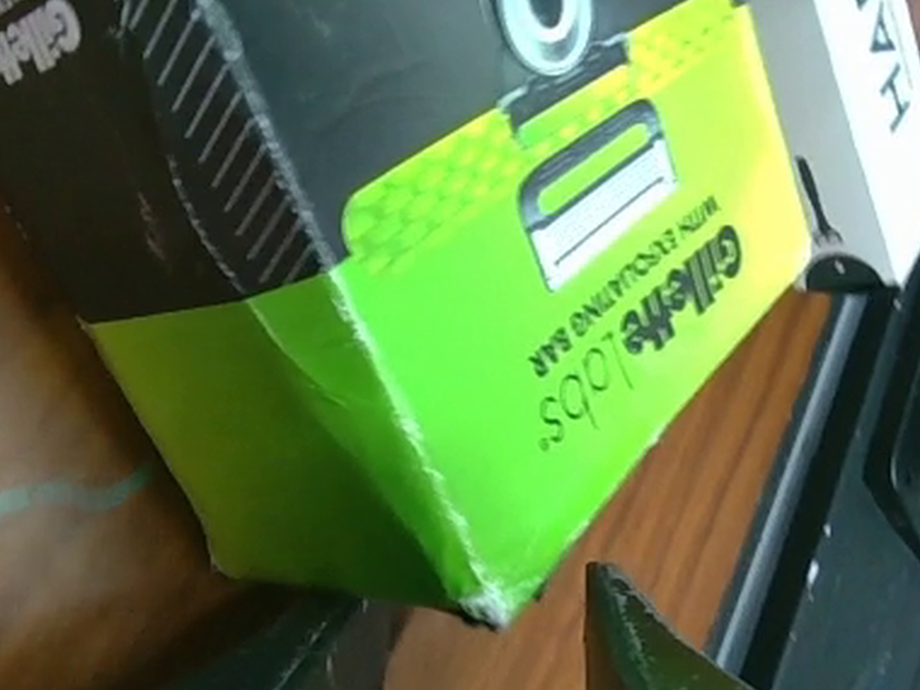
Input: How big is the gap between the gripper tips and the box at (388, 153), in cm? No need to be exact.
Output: 7 centimeters
